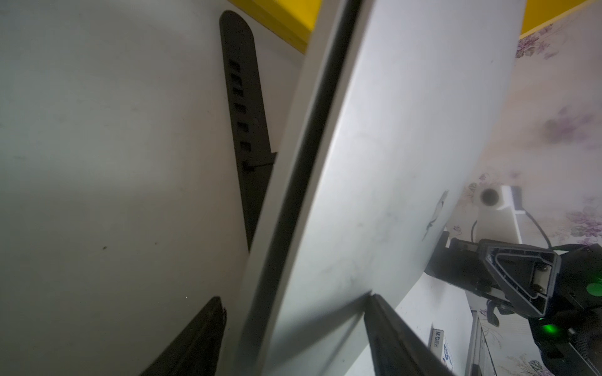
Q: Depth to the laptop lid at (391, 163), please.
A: Approximately 6.2 centimeters.
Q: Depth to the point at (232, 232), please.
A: Approximately 13.1 centimeters.
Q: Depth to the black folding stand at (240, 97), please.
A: Approximately 15.6 centimeters.
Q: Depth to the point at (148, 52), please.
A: Approximately 12.0 centimeters.
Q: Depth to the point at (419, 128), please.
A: Approximately 6.7 centimeters.
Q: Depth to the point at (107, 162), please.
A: Approximately 9.5 centimeters.
